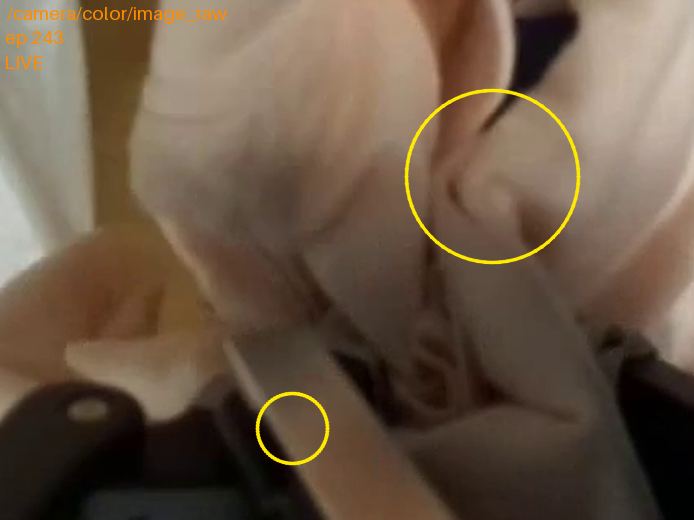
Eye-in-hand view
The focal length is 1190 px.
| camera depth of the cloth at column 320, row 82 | 12.9 centimetres |
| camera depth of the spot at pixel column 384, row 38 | 13.0 centimetres |
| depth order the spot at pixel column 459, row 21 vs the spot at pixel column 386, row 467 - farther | the spot at pixel column 459, row 21 |
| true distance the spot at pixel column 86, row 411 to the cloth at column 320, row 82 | 4.4 centimetres |
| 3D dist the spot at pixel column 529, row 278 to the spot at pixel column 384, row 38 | 3.1 centimetres |
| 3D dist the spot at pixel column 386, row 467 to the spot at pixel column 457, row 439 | 2.5 centimetres |
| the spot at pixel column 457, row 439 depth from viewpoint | 13.0 centimetres |
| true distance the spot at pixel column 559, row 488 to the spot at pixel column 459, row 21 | 5.1 centimetres |
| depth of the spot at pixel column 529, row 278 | 13.2 centimetres |
